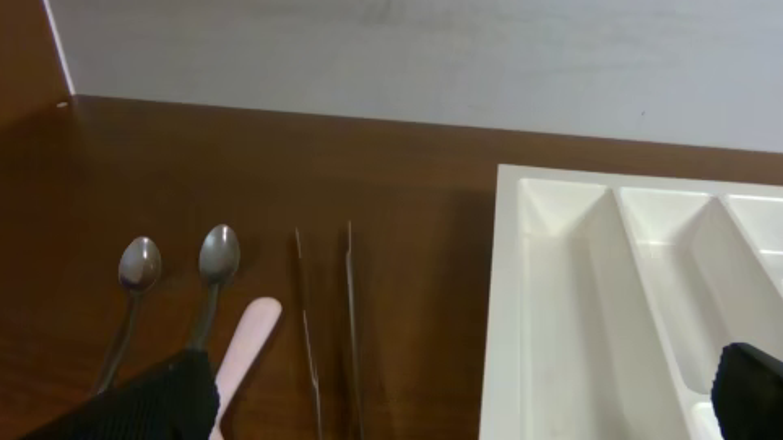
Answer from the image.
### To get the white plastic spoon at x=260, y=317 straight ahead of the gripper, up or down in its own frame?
down

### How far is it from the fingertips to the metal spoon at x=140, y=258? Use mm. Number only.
351

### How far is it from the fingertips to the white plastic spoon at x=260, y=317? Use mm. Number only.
277

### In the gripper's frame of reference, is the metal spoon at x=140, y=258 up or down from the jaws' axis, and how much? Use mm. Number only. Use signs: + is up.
-131

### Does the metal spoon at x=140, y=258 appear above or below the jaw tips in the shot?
above

